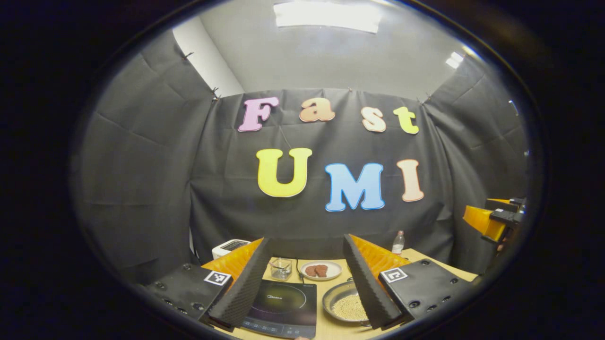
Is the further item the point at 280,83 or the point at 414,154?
the point at 280,83

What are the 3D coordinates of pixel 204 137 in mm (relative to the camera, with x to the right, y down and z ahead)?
(-764, -305, 972)

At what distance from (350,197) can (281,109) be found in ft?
2.799

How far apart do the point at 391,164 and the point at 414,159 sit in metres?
0.230

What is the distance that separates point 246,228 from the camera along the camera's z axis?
84.4 centimetres

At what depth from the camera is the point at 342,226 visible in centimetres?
81.0

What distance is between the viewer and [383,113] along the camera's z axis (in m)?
0.974

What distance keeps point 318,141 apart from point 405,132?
69.5 centimetres

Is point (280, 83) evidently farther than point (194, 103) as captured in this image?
Yes

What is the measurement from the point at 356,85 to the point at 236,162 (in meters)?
2.398

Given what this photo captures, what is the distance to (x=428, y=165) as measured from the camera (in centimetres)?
85.9

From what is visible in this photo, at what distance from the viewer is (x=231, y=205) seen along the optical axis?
2.870ft

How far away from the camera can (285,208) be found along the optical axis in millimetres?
860

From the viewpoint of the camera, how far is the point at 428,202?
2.643 ft

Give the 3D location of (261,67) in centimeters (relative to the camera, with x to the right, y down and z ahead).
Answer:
(-65.6, -190.8, 180.3)

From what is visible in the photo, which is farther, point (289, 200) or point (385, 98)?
point (385, 98)

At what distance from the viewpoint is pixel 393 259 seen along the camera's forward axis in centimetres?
8.1
